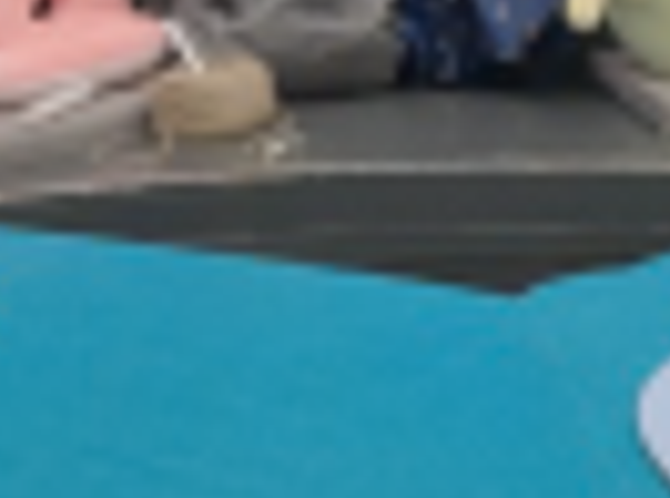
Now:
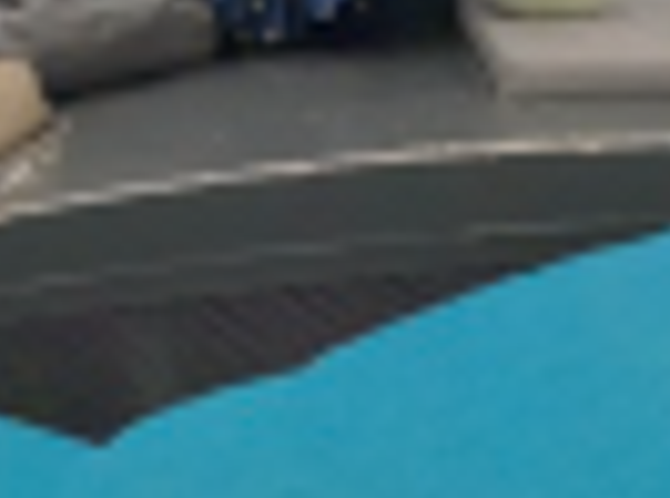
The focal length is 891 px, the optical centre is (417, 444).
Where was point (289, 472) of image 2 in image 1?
[668, 306]
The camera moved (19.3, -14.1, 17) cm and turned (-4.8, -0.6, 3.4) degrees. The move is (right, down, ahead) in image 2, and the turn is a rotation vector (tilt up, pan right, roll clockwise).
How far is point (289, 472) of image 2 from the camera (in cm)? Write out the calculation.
Match in image 1: (668, 306)
Lens distortion: too large to triangulate
Depth by eye ≈ 32.4 cm
